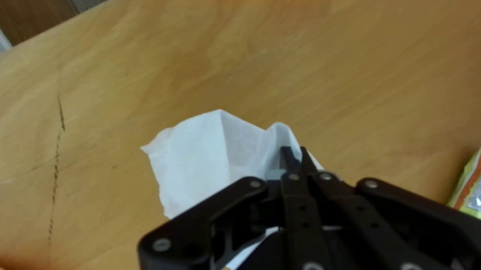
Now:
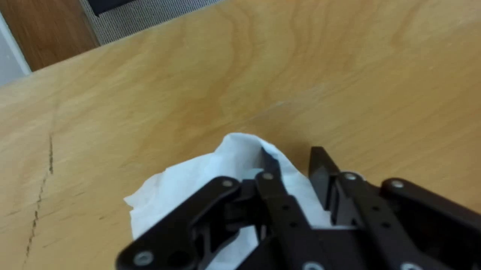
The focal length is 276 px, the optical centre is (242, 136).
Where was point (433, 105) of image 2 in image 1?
[404, 44]
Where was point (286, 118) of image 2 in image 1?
[270, 65]
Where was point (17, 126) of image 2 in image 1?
[27, 89]
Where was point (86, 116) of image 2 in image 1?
[88, 76]
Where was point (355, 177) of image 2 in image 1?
on the gripper
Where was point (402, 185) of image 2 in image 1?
on the gripper
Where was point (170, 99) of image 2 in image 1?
[163, 55]
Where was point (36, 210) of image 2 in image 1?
[55, 164]
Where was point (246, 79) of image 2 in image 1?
[231, 31]
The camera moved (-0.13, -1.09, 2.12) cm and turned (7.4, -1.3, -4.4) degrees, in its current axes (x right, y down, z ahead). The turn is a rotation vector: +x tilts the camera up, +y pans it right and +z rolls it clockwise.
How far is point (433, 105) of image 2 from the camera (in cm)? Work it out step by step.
Match in image 1: (404, 44)
Lens distortion: small
Without the rotation = (404, 44) rotated by (-7.4, 1.3, 4.4) degrees = (412, 94)
Parallax in x = 412 - 433 = -21 px
Pixels from centre = 412 - 242 = 170 px
Depth = (focal length × move right - pixels from centre × move ahead) / parallax = (276 × (-0.13) - 170 × 2.12) / (-21) = (-35.88 - 360.4) / (-21) = -396.28 / (-21) = 18.9 cm
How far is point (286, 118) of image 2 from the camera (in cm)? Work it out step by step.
Match in image 1: (270, 65)
Lens distortion: small
Without the rotation = (270, 65) rotated by (-7.4, 1.3, 4.4) degrees = (280, 104)
Parallax in y = 104 - 118 = -14 px
Pixels from centre = 104 - 136 = -32 px
Depth = (focal length × move down - pixels from centre × move ahead) / parallax = (276 × (-1.09) - (-32) × 2.12) / (-14) = (-300.84 - (-67.84)) / (-14) = -233 / (-14) = 16.6 cm
